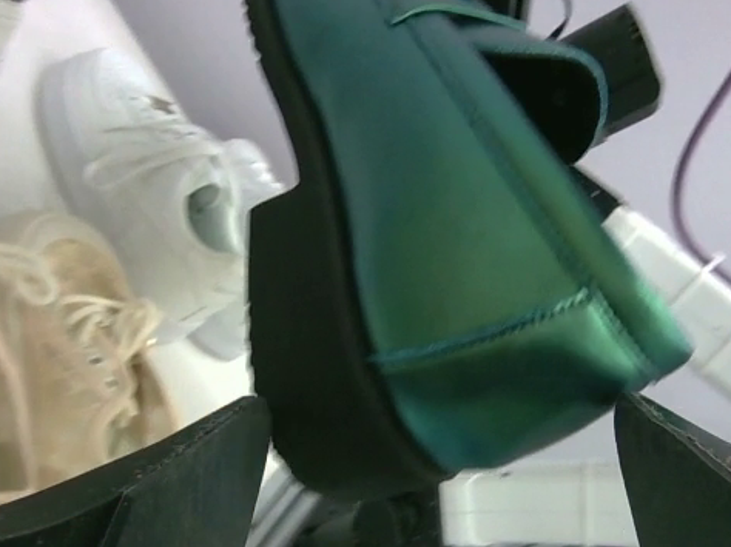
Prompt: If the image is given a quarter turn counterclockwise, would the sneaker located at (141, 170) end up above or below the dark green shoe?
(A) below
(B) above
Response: (A)

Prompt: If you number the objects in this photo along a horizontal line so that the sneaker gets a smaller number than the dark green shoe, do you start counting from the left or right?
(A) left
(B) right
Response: (A)

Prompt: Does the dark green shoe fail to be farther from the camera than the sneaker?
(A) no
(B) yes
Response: (B)

